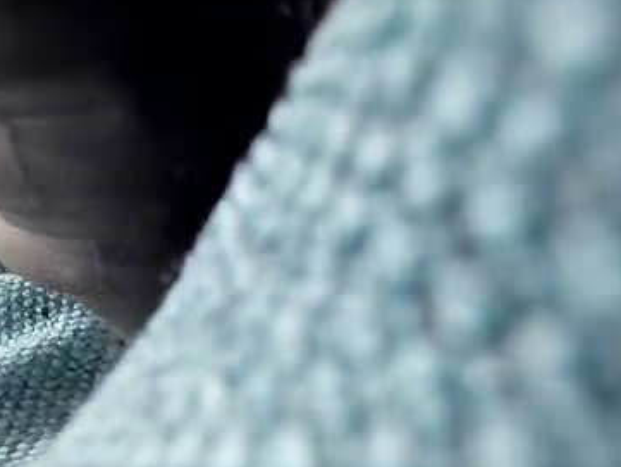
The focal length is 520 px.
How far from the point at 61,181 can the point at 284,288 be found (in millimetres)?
24

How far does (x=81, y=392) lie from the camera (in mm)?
75

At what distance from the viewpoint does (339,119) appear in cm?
3.9

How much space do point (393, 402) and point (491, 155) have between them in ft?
0.06

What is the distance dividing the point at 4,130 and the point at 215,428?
31mm

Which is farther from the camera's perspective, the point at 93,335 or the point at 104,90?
the point at 93,335

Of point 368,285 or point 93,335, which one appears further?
point 93,335

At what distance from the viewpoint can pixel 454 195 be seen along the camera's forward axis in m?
0.04

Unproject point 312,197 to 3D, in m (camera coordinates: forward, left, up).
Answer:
(0.039, 0.000, 0.003)

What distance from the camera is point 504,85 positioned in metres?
0.04

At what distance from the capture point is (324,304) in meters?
0.04

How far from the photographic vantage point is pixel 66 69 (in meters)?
0.04

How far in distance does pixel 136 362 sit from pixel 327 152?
0.074 ft

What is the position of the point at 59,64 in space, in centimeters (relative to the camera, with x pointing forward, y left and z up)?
(4.0, 1.8, 1.2)

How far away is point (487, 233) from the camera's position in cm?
3.3

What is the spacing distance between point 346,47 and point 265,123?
12mm

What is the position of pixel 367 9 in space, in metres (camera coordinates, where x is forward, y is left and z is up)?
(0.039, -0.004, 0.016)

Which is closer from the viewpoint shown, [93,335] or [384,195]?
[384,195]

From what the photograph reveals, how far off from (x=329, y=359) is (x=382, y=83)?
0.02 metres

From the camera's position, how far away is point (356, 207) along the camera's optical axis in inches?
1.49

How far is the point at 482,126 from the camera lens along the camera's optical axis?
0.115 feet
